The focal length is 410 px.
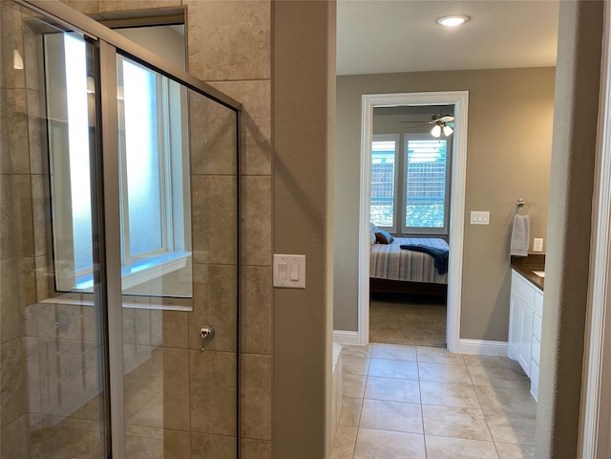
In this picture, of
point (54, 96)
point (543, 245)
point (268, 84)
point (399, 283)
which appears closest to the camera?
point (54, 96)

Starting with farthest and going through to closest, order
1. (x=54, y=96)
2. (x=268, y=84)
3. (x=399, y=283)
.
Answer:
(x=399, y=283)
(x=268, y=84)
(x=54, y=96)

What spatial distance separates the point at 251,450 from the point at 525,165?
133 inches

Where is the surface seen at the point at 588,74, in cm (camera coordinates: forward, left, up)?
(133, -93, 51)

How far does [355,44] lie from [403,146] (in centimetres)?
479

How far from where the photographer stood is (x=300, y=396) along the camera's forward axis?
151cm

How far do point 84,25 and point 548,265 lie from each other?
160cm

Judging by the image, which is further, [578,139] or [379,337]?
[379,337]

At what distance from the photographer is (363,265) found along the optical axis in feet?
13.2

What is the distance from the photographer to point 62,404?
139 cm

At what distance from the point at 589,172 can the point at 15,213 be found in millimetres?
1884

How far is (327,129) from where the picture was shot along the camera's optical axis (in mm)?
1430

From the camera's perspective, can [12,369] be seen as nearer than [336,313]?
Yes

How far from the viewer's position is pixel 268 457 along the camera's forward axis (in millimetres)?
1553

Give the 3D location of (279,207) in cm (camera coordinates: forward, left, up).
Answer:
(147, 9, 8)

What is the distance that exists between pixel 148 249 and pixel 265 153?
52 centimetres

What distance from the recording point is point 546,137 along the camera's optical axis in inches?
143

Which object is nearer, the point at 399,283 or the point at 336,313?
the point at 336,313

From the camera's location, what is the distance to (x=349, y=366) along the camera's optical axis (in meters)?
3.63

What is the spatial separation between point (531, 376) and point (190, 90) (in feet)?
10.3

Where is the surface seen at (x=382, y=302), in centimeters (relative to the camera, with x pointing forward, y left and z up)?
(561, -106, -101)

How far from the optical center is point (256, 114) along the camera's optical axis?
4.79 ft

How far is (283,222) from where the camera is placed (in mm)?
1474
